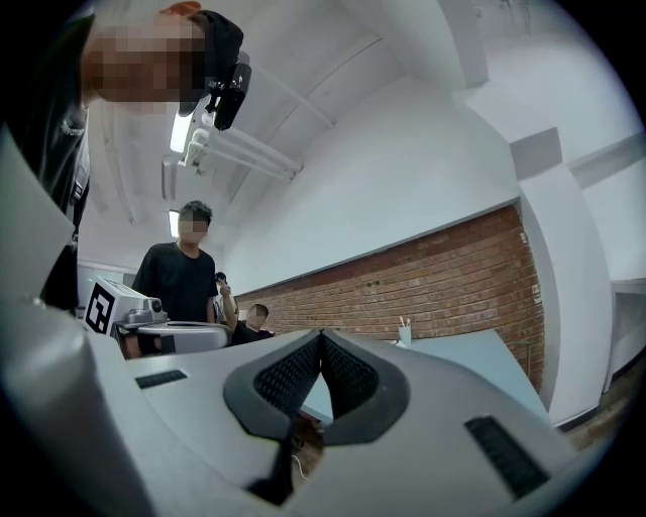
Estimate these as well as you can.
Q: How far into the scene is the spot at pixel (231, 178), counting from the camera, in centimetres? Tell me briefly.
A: The depth of the spot at pixel (231, 178) is 226.7 cm.
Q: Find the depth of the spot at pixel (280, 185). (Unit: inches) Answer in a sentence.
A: The camera is separated from the spot at pixel (280, 185) by 87.0 in.
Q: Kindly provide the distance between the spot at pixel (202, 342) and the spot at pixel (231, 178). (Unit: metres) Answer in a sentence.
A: The spot at pixel (231, 178) lies at a distance from the spot at pixel (202, 342) of about 3.002 m.
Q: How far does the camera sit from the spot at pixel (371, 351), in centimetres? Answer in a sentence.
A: In camera coordinates, the spot at pixel (371, 351) has a depth of 7.0 cm.
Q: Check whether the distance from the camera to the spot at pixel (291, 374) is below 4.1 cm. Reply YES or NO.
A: NO
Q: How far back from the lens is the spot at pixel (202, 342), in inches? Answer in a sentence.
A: The spot at pixel (202, 342) has a depth from the camera of 4.7 in.
